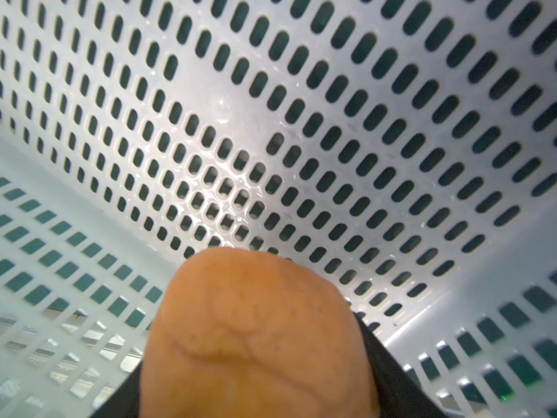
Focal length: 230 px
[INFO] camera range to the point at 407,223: 12.6 cm
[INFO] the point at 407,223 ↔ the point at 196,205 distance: 11.6 cm
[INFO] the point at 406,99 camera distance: 10.3 cm
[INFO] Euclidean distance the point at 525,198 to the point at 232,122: 13.8 cm
